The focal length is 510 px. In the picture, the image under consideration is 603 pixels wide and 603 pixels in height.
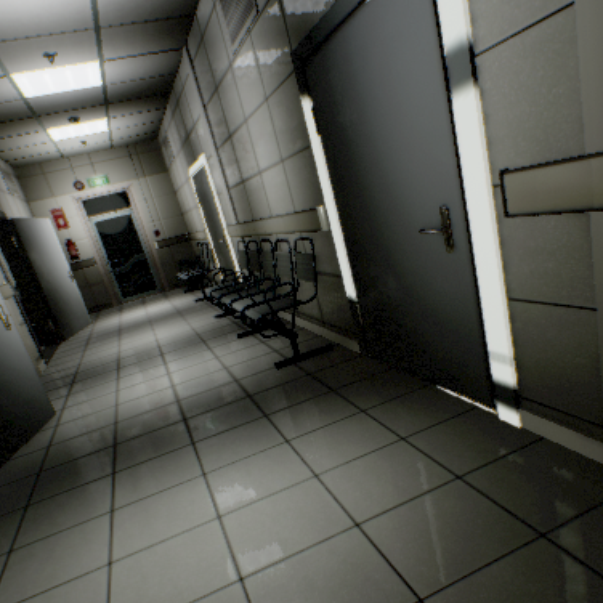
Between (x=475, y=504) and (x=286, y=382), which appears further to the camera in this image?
(x=286, y=382)

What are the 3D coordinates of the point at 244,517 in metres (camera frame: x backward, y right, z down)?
(-2.25, -0.26, 1.00)

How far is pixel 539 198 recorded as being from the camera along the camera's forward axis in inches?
75.2

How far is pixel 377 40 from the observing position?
107 inches

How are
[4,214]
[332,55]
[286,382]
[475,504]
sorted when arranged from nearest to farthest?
[475,504], [332,55], [286,382], [4,214]

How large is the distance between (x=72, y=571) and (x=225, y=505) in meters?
0.71

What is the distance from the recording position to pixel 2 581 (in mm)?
2270

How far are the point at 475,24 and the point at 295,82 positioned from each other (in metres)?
2.01

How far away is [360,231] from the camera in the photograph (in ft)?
11.5

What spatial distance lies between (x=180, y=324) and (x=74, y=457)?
4296 millimetres

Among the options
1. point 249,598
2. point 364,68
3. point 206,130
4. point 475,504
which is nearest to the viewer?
point 249,598

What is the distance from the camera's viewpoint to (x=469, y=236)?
2403mm

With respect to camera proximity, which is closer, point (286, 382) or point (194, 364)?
point (286, 382)

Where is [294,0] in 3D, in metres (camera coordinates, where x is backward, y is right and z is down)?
(-3.56, -0.03, -1.85)

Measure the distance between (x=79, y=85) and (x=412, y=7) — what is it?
6.12 m

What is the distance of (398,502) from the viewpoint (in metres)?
2.05

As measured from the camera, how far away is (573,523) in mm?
1654

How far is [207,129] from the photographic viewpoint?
7003 mm

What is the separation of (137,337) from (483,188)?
6387 mm

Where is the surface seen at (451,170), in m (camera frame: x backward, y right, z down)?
(-2.40, 0.69, -0.57)

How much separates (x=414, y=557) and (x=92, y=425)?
3.23 metres

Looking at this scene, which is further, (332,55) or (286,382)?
(286,382)

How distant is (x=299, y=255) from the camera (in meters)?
4.80
